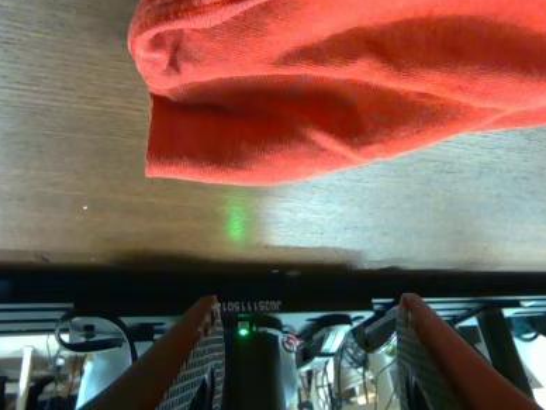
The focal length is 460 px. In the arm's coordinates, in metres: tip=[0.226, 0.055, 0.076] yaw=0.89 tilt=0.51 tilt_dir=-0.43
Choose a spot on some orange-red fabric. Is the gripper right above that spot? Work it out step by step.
Orange-red fabric: at (358, 30)
Going straight down, the gripper lands at: (278, 72)
Offset right in the image ≈ 0.025 m
Offset up in the image ≈ 0.011 m
Image right, in the arm's axes = (cos(yaw), sin(yaw)) = (cos(0.89), sin(0.89)) = (0.629, 0.777)
Image up, in the arm's axes = (-sin(yaw), cos(yaw)) = (-0.777, 0.629)
Move = offset right · image right + offset up · image up = 0.025 · (0.629, 0.777) + 0.011 · (-0.777, 0.629) = (0.007, 0.026) m
New position = tip + move = (0.226, 0.055) + (0.007, 0.026) = (0.233, 0.081) m
Length of the move = √(0.007² + 0.026²) = 0.027 m
Lined up (within 0.02 m)? 0.027 ≥ 0.02, so no
